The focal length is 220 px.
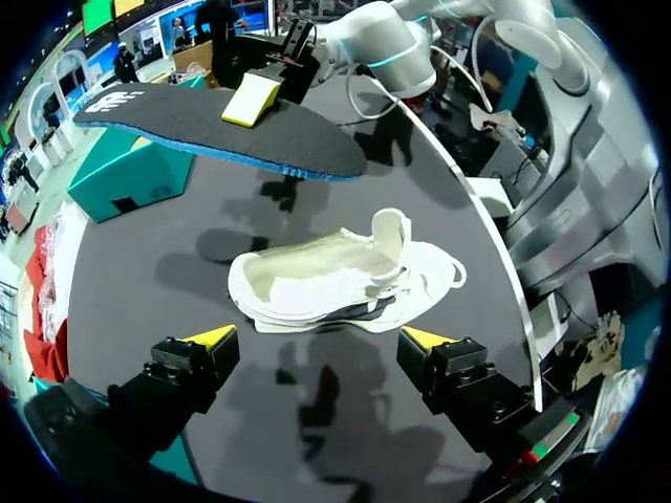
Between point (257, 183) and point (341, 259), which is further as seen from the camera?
point (257, 183)

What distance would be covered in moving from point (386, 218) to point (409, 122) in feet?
1.843

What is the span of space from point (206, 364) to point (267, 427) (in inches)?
9.23

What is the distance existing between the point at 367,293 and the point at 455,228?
0.928 ft

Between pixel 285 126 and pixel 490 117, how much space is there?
8.257 feet

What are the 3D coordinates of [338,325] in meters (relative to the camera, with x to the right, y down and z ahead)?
(0.015, 0.102, 0.285)

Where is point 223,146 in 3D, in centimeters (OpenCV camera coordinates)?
(-5.3, -5.3, 9.7)

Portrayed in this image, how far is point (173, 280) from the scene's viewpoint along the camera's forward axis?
0.293 m

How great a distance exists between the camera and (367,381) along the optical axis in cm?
25.0

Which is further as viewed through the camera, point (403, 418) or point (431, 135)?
point (431, 135)

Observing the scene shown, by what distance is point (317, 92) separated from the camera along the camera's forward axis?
604 mm

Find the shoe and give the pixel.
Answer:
(336, 284)

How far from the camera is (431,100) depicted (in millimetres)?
2296

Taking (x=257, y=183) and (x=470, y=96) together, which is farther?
(x=470, y=96)

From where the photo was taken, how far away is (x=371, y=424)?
0.724 ft

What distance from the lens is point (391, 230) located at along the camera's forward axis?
0.180 meters

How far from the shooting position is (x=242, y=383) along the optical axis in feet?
0.780

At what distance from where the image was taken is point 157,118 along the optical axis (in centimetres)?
8.5
